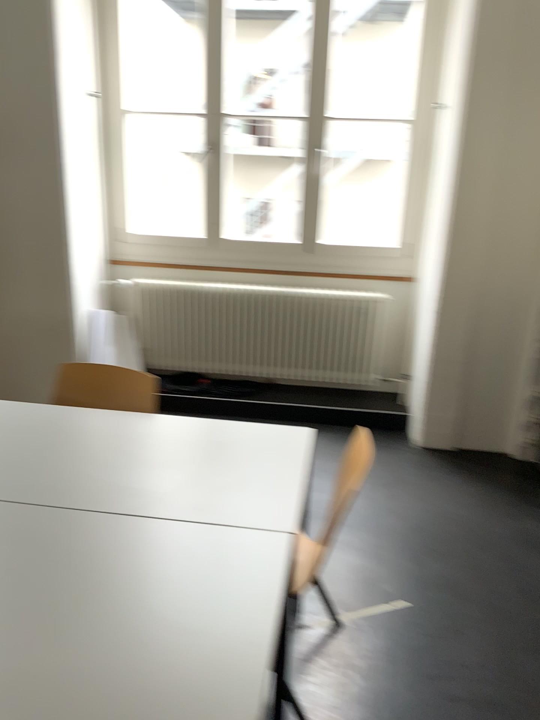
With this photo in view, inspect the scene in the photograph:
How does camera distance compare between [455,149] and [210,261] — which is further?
[210,261]

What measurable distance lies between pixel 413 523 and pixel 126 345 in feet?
6.76

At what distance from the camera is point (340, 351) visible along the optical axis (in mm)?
3867

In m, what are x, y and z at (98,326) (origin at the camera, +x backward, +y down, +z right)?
(-3.64, -0.16, -1.04)

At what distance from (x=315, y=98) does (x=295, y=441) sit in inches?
95.8

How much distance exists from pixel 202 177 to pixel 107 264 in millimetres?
803

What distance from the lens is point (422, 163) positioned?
3.40 metres

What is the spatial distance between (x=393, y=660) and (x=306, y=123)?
9.46ft

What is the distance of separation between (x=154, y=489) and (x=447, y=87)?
272 centimetres

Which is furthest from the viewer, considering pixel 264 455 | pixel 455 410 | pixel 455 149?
pixel 455 410

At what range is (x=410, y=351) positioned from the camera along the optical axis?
3578 millimetres

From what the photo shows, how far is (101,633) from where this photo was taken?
112cm

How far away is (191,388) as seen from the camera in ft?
13.2

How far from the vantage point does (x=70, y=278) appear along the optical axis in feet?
11.9

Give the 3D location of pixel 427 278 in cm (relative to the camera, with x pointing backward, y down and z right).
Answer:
(-337, -41, 89)

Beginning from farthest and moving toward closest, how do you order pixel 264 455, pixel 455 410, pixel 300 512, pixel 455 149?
pixel 455 410, pixel 455 149, pixel 264 455, pixel 300 512

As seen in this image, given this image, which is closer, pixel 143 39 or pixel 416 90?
pixel 416 90

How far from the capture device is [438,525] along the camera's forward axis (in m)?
2.77

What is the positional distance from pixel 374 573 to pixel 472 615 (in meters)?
0.39

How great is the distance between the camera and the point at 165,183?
3.81m

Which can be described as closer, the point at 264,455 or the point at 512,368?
the point at 264,455

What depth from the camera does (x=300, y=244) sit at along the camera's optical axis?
3.80 m

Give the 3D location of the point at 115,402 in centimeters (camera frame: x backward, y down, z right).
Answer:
(-225, 19, -58)
